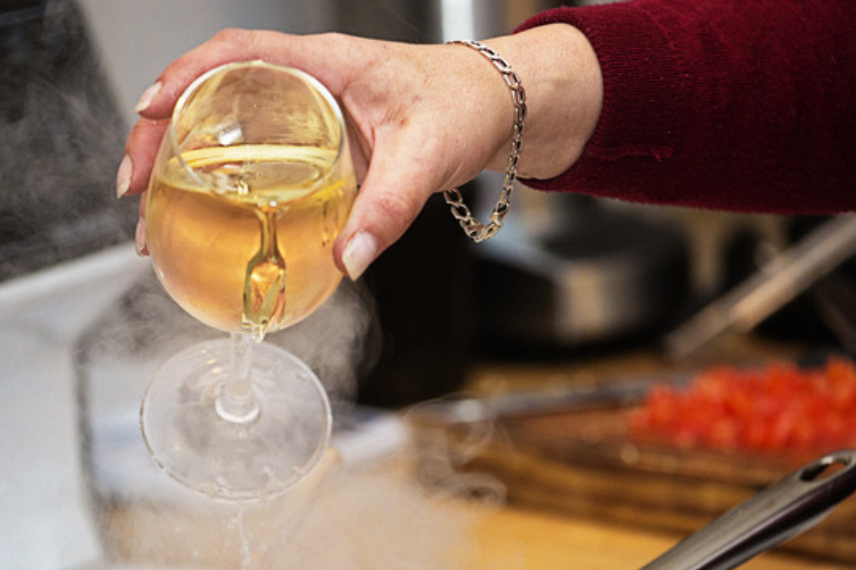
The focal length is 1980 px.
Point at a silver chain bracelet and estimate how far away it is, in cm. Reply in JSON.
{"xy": [513, 156], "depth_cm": 79.7}
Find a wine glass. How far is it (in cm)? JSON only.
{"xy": [246, 273], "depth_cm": 68.2}
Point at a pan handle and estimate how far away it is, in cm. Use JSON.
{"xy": [723, 545], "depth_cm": 83.9}
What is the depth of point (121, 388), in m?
1.127
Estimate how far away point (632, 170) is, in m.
0.869
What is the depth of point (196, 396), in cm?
80.5
